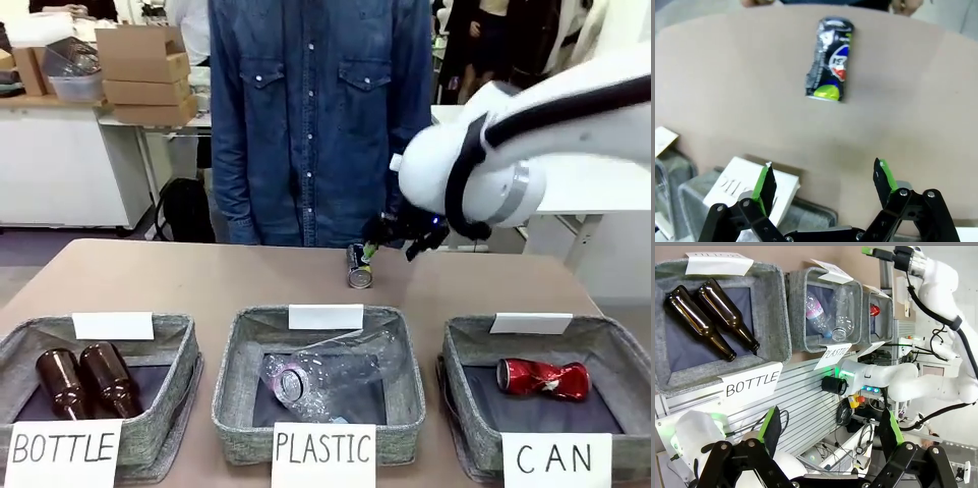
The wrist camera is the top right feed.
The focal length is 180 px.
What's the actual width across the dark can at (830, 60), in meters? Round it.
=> 0.04 m
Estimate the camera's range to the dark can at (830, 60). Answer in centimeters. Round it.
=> 22 cm
